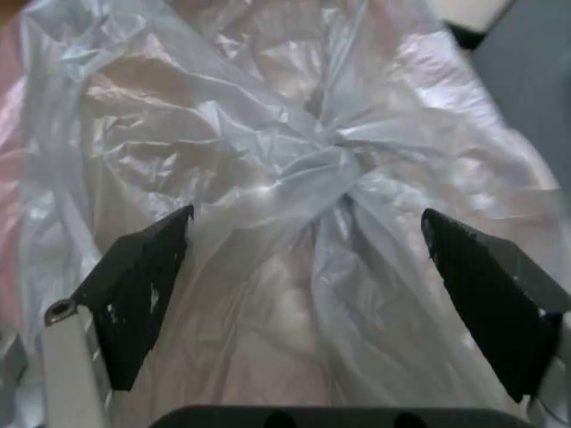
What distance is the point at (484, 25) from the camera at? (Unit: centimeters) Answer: 82.9 cm
